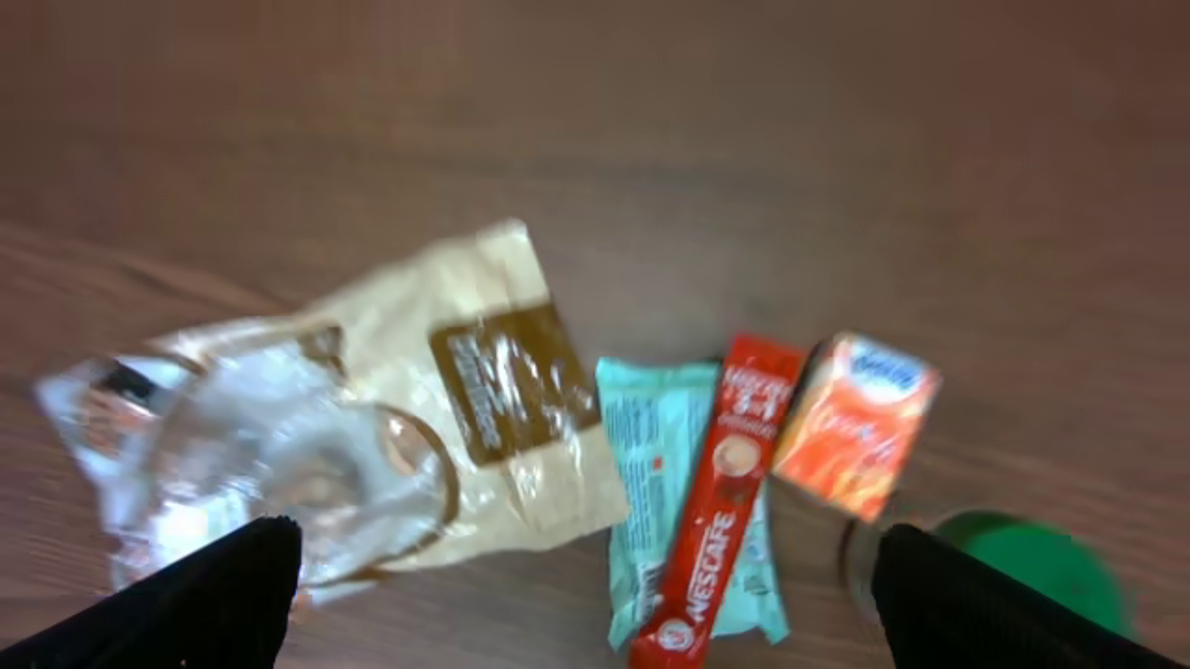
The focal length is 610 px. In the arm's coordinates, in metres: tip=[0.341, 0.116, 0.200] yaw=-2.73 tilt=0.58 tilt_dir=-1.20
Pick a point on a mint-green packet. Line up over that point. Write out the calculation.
Mint-green packet: at (655, 398)
Where the gripper would land: (578, 465)
Error right in the picture ≈ 0.035 m
Error up in the picture ≈ 0.032 m
Picture right, in the arm's axes = (cos(yaw), sin(yaw)) = (cos(-2.73), sin(-2.73)) = (-0.916, -0.400)
Picture up, in the arm's axes = (-sin(yaw), cos(yaw)) = (0.400, -0.916)
Move = error right * picture right + error up * picture up = 0.035 * (-0.916, -0.400) + 0.032 * (0.400, -0.916) = (-0.019, -0.043) m
New position = tip + move = (0.341, 0.116) + (-0.019, -0.043) = (0.322, 0.073) m
Distance to move = sqrt((-0.019)^2 + (-0.043)^2) = 0.047 m
Lined up to begin with (within 0.02 m)? 0.047 >= 0.02, so no
